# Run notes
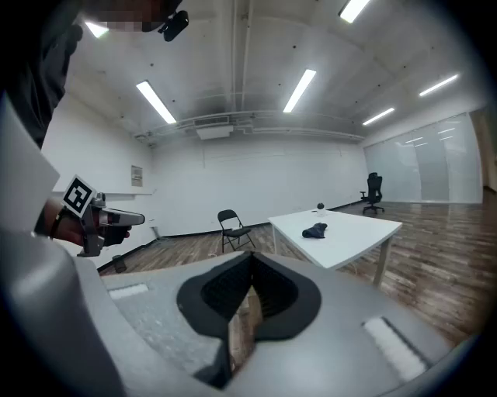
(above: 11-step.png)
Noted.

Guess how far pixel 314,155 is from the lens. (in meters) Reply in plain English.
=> Looking through the camera, pixel 314,155 is about 3.41 meters away.
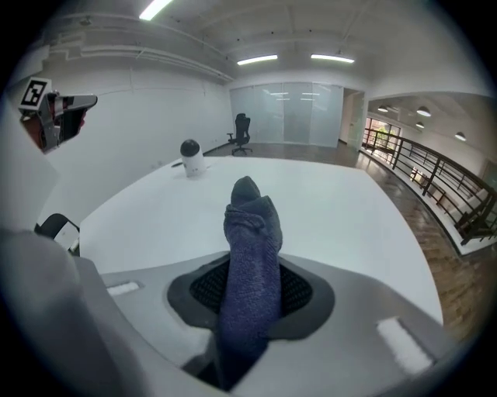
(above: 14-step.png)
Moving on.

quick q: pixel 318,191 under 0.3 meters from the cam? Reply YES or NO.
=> YES
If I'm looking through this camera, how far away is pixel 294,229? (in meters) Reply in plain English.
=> Pixel 294,229 appears at a camera distance of 0.16 meters.
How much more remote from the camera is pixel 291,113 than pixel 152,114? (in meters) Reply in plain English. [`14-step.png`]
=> The additional distance from the camera to pixel 291,113, beyond pixel 152,114, is 1.68 meters.
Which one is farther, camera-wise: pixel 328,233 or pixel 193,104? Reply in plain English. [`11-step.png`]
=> Between pixel 328,233 and pixel 193,104, the one lying at greater depth is pixel 193,104.
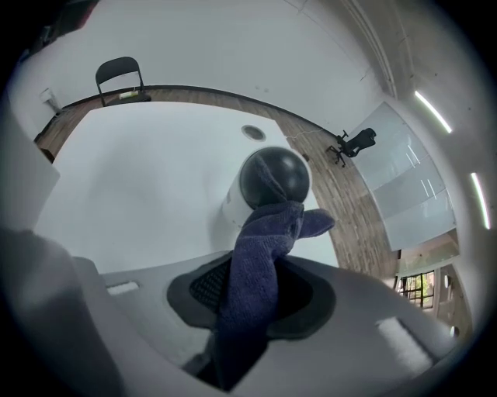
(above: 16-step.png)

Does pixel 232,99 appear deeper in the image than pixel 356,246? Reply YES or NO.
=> YES
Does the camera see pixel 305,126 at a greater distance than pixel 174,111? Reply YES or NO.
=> YES
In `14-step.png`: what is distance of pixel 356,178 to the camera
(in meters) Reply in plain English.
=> Measured from the camera, pixel 356,178 is 0.27 meters away.
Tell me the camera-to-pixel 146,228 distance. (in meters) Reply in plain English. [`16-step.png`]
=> In camera coordinates, pixel 146,228 has a depth of 0.11 meters.
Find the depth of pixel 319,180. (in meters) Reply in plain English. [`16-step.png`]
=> The camera sees pixel 319,180 at a depth of 1.65 meters.
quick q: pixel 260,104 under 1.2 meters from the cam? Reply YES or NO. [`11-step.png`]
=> NO
